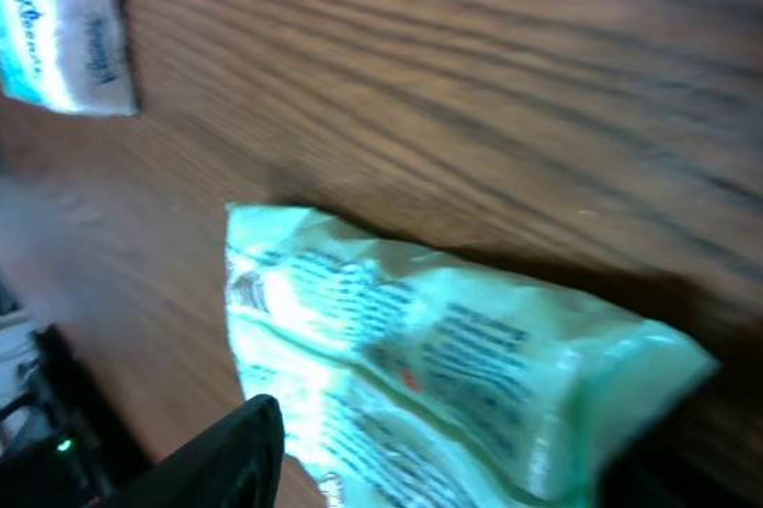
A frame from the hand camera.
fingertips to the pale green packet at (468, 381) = 1 in
